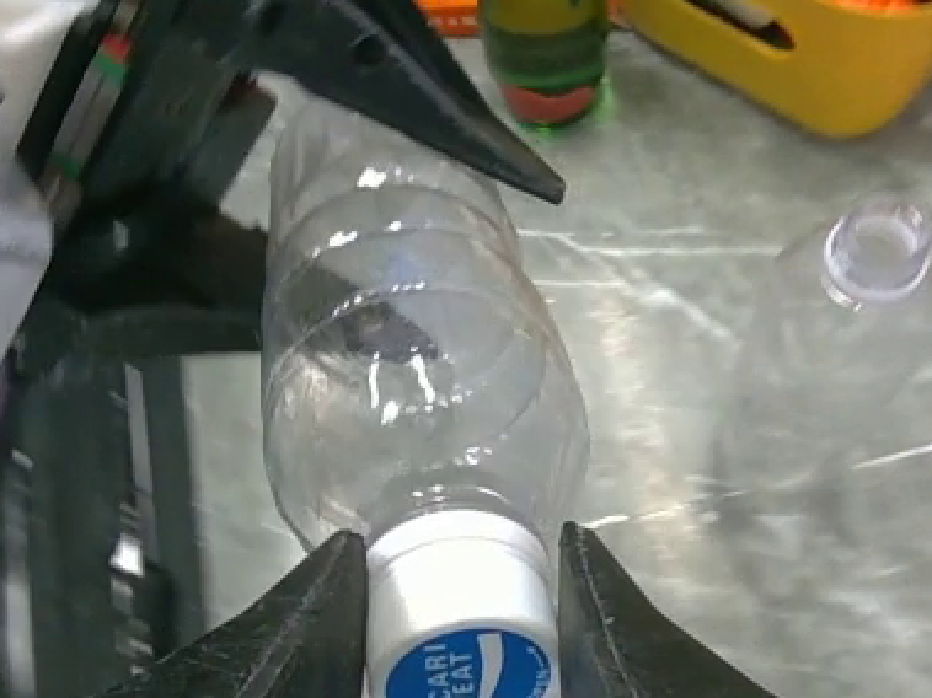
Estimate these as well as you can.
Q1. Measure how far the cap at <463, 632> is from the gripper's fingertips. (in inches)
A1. around 0.8 in

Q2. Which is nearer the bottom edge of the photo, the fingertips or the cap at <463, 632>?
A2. the cap at <463, 632>

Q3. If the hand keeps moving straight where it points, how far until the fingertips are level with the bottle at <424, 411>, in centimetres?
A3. around 2.5 cm

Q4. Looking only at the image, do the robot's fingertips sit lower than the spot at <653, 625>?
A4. no

